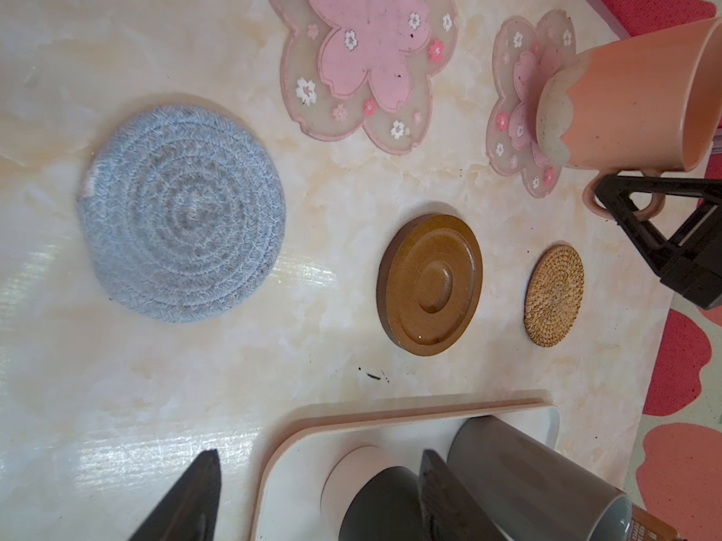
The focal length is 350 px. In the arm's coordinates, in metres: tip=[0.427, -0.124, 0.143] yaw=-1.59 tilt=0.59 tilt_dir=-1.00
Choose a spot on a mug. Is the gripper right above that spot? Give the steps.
Mug: pixel (629, 108)
Going straight down, the gripper lands at: (208, 328)
Gap right in the picture ≈ 0.273 m
Gap up in the picture ≈ 0.130 m
Picture right, in the arm's axes = (cos(yaw), sin(yaw)) = (cos(-1.59), sin(-1.59)) = (-0.019, -1.000)
Picture up, in the arm's axes = (-sin(yaw), cos(yaw)) = (1.000, -0.019)
Move = gap right × picture right + gap up × picture up = 0.273 × (-0.019, -1.000) + 0.130 × (1.000, -0.019) = (0.125, -0.275) m
New position = tip + move = (0.427, -0.124) + (0.125, -0.275) = (0.552, -0.399) m
Distance to move = √(0.125² + (-0.275)²) = 0.302 m
Lined up (within 0.02 m)? 0.302 ≥ 0.02, so no
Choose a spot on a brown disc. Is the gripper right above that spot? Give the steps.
Brown disc: pixel (428, 288)
Going straight down, the gripper lands at: (208, 328)
Gap right in the picture ≈ 0.174 m
Gap up in the picture ≈ 0.006 m
Picture right, in the arm's axes = (cos(yaw), sin(yaw)) = (cos(-1.59), sin(-1.59)) = (-0.019, -1.000)
Picture up, in the arm's axes = (-sin(yaw), cos(yaw)) = (1.000, -0.019)
Move = gap right × picture right + gap up × picture up = 0.174 × (-0.019, -1.000) + 0.006 × (1.000, -0.019) = (0.003, -0.174) m
New position = tip + move = (0.427, -0.124) + (0.003, -0.174) = (0.430, -0.298) m
Distance to move = √(0.003² + (-0.174)²) = 0.174 m
Lined up (within 0.02 m)? 0.174 ≥ 0.02, so no
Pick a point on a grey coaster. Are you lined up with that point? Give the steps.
Grey coaster: pixel (182, 199)
Going straight down, the gripper lands at: (208, 328)
Gap right in the picture ≈ -0.011 m
Gap up in the picture ≈ 0.071 m
Picture right, in the arm's axes = (cos(yaw), sin(yaw)) = (cos(-1.59), sin(-1.59)) = (-0.019, -1.000)
Picture up, in the arm's axes = (-sin(yaw), cos(yaw)) = (1.000, -0.019)
Move = gap right × picture right + gap up × picture up = -0.011 × (-0.019, -1.000) + 0.071 × (1.000, -0.019) = (0.071, 0.010) m
New position = tip + move = (0.427, -0.124) + (0.071, 0.010) = (0.498, -0.114) m
Distance to move = √(0.071² + 0.010²) = 0.072 m
Lined up (within 0.02 m)? 0.072 ≥ 0.02, so no
